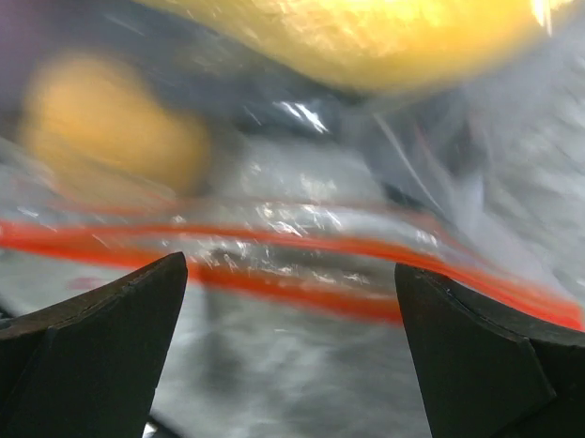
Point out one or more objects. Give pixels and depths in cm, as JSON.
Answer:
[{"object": "red-orange zip strip", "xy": [297, 292], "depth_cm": 16.1}]

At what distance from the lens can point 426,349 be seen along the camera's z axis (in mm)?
112

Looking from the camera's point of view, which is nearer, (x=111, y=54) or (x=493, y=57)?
(x=493, y=57)

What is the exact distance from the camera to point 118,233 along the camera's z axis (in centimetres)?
17.5

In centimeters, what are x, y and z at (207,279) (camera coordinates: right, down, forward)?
(-3.8, 2.8, 16.7)

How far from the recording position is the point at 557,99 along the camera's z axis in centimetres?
15.0

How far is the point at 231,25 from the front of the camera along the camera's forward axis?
6.82 inches

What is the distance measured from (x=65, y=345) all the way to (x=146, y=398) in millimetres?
49

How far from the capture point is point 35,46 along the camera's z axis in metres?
0.188

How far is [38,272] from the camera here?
0.180 m

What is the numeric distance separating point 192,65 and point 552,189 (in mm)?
169

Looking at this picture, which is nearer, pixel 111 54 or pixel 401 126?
pixel 401 126

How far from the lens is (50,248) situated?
0.180 meters

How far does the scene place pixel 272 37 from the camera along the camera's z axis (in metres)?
0.170

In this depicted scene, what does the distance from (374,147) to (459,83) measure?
0.046 m

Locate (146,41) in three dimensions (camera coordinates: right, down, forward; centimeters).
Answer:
(-7.1, -8.6, 17.9)

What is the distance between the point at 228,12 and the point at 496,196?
147mm
